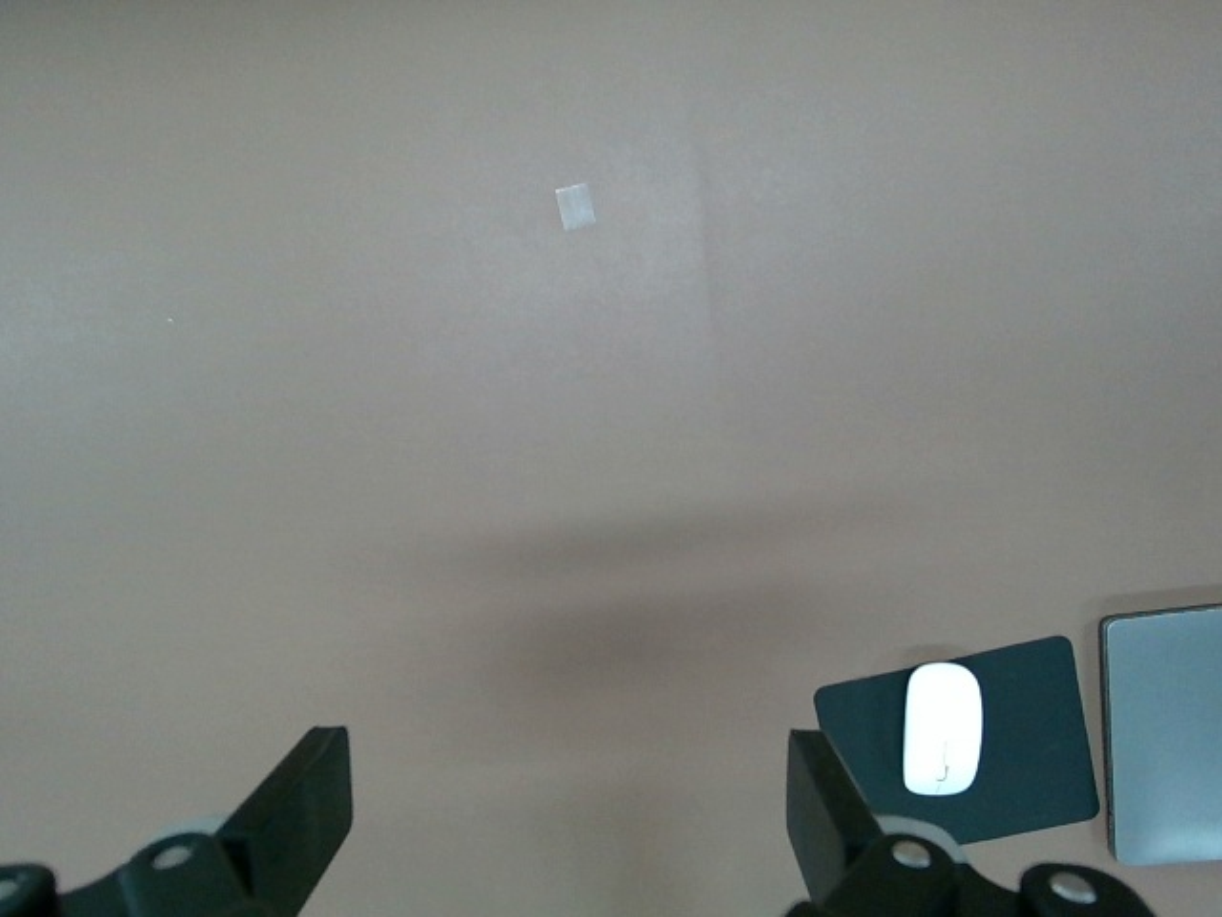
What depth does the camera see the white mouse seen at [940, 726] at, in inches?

22.6 inches

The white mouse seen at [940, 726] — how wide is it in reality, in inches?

2.3 inches

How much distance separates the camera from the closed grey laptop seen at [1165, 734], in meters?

0.581 meters

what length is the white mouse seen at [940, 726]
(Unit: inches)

4.2 inches

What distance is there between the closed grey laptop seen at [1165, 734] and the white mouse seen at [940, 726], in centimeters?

18.2 centimeters

